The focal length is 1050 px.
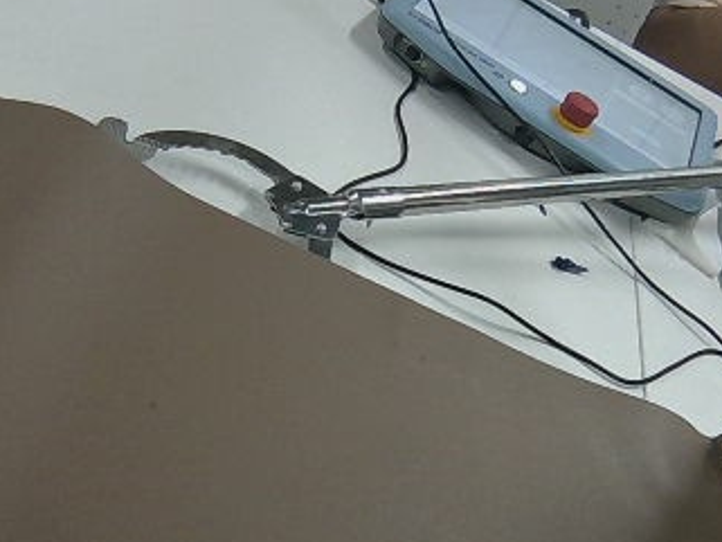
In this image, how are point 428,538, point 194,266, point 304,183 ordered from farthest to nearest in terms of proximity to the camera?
point 304,183, point 194,266, point 428,538

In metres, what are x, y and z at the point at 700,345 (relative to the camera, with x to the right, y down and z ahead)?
(0.246, 0.054, 0.748)

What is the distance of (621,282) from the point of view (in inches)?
29.95

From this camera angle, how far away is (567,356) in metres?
0.672

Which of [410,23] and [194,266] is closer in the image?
[194,266]

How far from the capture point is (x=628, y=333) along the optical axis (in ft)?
2.358

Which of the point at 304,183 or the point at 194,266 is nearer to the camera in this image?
the point at 194,266

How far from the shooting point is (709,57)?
1.194m

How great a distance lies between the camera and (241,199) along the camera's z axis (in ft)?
2.073

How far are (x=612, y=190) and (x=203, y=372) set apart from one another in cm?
44.9

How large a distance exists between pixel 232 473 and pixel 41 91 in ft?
1.185

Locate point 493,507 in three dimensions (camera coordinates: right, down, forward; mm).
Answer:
(50, 90, 391)

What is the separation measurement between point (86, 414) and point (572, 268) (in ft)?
1.548

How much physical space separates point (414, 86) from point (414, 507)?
1.683 ft

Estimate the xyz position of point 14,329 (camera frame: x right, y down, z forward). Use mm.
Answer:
(-116, 20, 354)

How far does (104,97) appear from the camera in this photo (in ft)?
2.141

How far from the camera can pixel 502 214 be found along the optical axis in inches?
29.70

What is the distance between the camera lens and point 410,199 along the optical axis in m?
0.652

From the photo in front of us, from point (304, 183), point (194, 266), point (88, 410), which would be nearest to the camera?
point (88, 410)

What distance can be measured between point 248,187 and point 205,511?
1.096 feet

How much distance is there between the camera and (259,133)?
2.291ft

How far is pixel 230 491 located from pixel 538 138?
536mm
